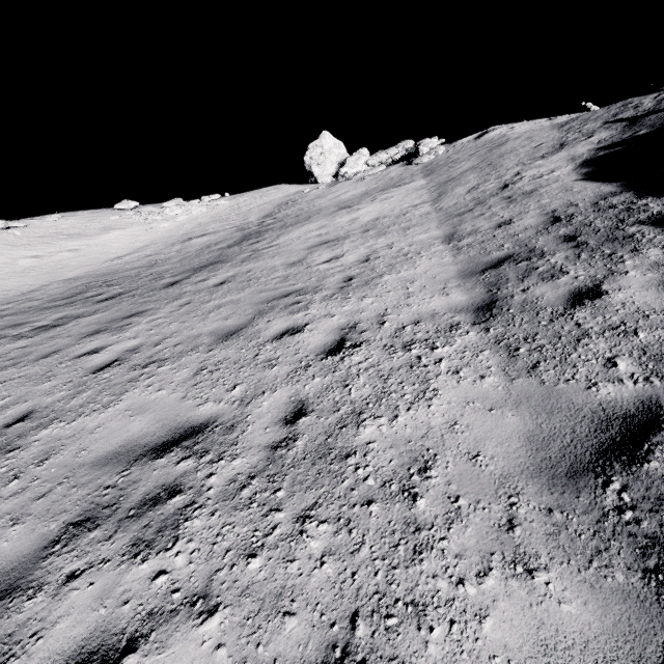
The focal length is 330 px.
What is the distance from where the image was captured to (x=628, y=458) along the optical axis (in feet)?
7.88

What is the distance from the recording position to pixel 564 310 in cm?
416

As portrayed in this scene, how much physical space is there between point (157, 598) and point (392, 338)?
139 inches

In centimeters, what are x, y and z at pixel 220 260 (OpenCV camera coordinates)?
(-400, -255, 1190)

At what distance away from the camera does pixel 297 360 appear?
14.9 feet

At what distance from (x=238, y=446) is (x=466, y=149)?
701 inches

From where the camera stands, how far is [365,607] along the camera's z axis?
1917 mm

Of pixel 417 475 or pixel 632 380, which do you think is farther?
pixel 632 380

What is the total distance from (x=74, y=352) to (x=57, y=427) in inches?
118

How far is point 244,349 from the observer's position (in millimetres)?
5156

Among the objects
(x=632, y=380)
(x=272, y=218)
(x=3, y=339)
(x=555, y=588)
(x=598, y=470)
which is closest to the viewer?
(x=555, y=588)

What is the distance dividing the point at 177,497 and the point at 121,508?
50 cm

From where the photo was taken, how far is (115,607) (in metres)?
2.16

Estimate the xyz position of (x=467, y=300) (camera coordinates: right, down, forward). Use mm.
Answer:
(2104, -492, 5160)

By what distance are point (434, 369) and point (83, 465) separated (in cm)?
394

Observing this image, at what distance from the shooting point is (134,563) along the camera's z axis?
7.91 ft

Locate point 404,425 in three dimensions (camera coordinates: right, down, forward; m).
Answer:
(0.68, 0.89, 3.15)

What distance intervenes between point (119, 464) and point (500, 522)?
353 centimetres

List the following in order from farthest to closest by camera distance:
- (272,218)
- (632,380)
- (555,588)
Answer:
(272,218) → (632,380) → (555,588)

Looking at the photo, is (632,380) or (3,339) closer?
(632,380)

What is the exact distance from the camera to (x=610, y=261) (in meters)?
4.85

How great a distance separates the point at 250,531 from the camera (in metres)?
2.48

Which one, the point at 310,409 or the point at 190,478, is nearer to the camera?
the point at 190,478
